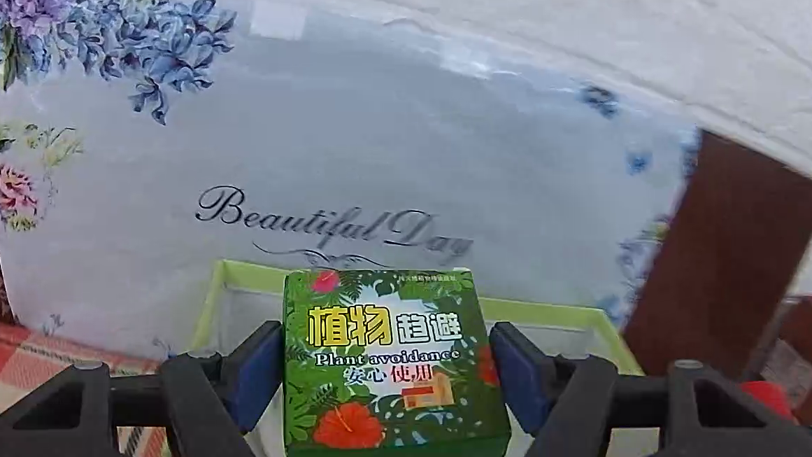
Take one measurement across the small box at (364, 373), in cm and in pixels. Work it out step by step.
Real span: about 5.4 cm
Endpoints: (284, 373), (496, 373)
Span in the image = 496 - 284 = 212 px
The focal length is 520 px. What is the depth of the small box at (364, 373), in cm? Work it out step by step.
Depth = focal length * real span / span in the image = 520 * 5.4 / 212 = 13.2 cm
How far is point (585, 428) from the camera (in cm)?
7.2
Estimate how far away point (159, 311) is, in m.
0.326
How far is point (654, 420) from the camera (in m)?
0.082
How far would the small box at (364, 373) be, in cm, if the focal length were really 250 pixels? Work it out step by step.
Depth = focal length * real span / span in the image = 250 * 5.4 / 212 = 6.4 cm
